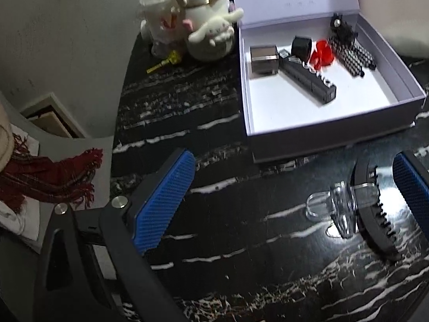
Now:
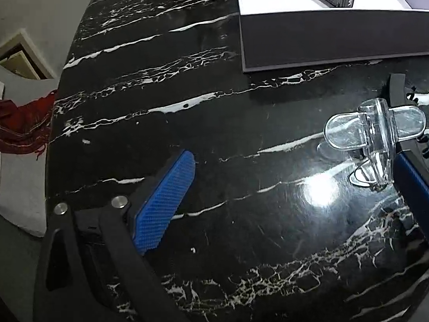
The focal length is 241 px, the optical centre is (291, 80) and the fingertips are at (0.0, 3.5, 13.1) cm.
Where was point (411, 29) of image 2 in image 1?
[376, 120]
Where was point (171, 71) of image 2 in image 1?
[203, 161]
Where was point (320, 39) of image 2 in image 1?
[305, 140]
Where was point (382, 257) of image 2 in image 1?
[347, 282]
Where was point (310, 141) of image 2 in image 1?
[300, 209]
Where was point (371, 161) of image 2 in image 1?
[340, 221]
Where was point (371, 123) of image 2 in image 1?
[340, 197]
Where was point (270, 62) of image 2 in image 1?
[272, 155]
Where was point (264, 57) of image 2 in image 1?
[267, 153]
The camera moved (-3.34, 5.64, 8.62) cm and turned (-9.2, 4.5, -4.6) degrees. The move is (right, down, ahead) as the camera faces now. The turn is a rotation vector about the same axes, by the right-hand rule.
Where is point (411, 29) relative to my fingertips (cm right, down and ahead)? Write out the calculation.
In image 1: (376, 120)
Lens distortion: too large to triangulate
Estimated depth ~ 19.9 cm
Right of the camera ~ 11.1 cm
Down from the camera ~ -4.7 cm
From the fingertips = (right, down, depth) - fingertips = (11.1, -4.7, 19.9) - (0.0, 3.5, 13.1) = (11.1, -8.2, 6.8) cm
Between the fingers? no
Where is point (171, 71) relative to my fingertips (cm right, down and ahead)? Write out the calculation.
In image 1: (203, 161)
Lens distortion: too large to triangulate
Estimated depth ~ 19.7 cm
Right of the camera ~ -10.8 cm
Down from the camera ~ -0.9 cm
From the fingertips = (right, down, depth) - fingertips = (-10.8, -0.9, 19.7) - (0.0, 3.5, 13.1) = (-10.8, -4.4, 6.6) cm
Between the fingers? no
